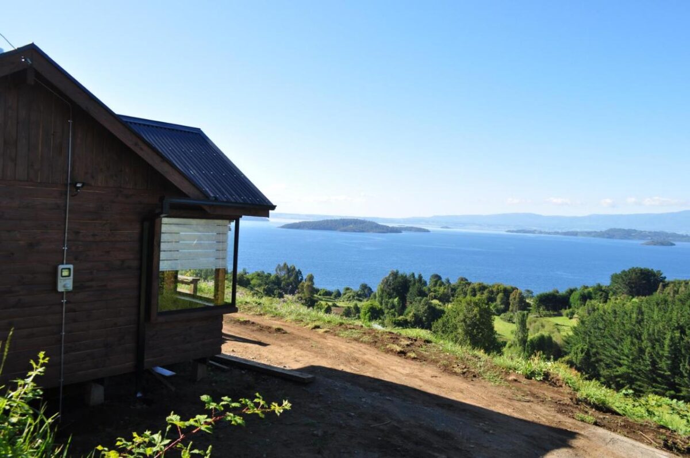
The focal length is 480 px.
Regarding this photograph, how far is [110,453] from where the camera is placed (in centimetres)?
304

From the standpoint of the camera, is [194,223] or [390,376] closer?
[194,223]

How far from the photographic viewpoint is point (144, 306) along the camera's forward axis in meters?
7.73

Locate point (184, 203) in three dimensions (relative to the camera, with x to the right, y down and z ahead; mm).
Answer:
(-2650, -427, 7879)

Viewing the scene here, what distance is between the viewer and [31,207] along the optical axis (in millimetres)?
6480

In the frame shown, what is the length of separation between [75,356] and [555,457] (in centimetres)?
717

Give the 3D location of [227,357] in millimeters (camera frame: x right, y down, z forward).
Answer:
(-2499, 2750, 10203)

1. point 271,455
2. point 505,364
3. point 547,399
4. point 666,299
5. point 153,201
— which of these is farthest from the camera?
point 666,299

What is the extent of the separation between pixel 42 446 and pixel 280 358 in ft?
26.2

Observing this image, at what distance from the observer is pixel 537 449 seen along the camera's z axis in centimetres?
729

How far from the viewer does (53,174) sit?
6.66m

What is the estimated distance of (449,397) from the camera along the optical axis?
30.8ft

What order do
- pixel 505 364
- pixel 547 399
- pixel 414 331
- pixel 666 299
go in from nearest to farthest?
1. pixel 547 399
2. pixel 505 364
3. pixel 414 331
4. pixel 666 299

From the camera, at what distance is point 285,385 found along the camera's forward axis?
9203 millimetres

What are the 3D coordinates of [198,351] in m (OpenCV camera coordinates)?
(-2.67, 2.23, 8.70)

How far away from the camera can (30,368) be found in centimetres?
653

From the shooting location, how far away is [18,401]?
322cm

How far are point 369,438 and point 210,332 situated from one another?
3.59 meters

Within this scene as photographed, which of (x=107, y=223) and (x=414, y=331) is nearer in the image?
(x=107, y=223)

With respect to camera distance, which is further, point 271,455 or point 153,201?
point 153,201

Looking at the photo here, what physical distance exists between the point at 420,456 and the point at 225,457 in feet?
8.58

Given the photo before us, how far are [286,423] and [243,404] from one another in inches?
40.7

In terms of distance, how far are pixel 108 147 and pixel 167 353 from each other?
3.53m
